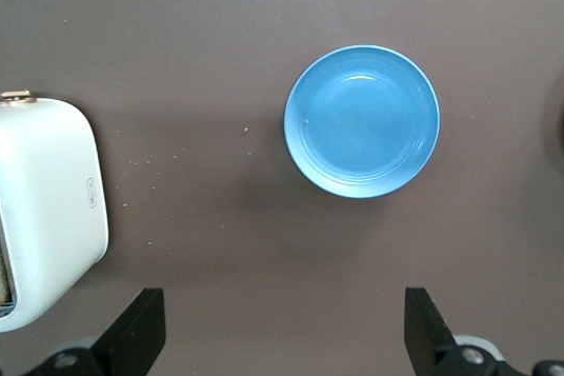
<question>Measured side to side, is the blue plate at pixel <363, 106> larger than 4 in?</question>
<answer>yep</answer>
<question>Which is closer to the camera if you compare the blue plate at pixel <363, 106> and the toaster at pixel <36, 163>?</question>
<answer>the toaster</answer>
